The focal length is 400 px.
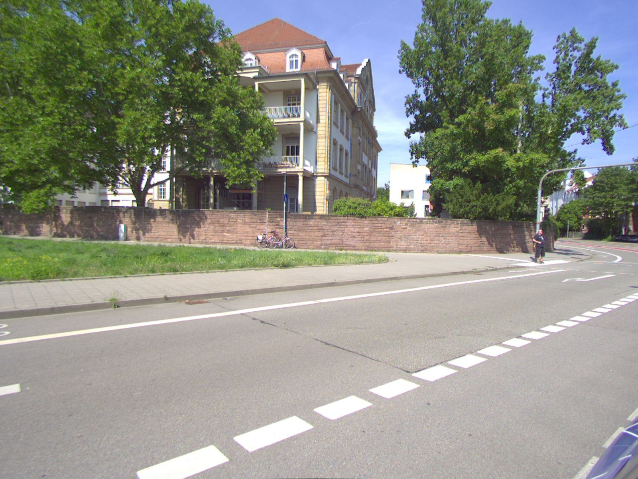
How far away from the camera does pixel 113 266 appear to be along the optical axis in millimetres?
12009

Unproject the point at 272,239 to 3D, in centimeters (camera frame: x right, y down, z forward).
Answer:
(-299, 1, 2534)

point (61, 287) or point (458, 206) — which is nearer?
point (61, 287)

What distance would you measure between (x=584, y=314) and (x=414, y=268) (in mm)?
7895

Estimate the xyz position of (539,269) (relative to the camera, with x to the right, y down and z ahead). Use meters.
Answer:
(10.04, 1.30, 18.07)

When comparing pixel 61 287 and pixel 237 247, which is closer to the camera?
pixel 61 287

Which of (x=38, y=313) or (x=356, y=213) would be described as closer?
(x=38, y=313)

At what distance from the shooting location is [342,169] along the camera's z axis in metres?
43.9

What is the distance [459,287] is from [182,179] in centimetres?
3568

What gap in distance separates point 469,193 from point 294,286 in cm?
1997

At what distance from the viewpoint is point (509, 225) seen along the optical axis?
95.3ft

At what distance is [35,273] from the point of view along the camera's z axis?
945 cm

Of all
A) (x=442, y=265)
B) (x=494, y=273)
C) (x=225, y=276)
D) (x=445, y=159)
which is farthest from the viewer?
(x=445, y=159)

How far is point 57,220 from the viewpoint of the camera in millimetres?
30163

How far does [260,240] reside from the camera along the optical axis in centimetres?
2454

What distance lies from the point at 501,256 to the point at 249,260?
18.2m

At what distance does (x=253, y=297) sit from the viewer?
909 cm

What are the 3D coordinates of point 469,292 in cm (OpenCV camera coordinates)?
(398, 134, 1048)

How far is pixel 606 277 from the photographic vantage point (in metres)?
14.8

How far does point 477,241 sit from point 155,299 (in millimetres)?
24029

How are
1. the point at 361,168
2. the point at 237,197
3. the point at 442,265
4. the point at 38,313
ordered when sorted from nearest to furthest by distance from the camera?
the point at 38,313
the point at 442,265
the point at 237,197
the point at 361,168

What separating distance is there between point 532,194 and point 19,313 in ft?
106

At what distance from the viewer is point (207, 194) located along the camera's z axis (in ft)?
125
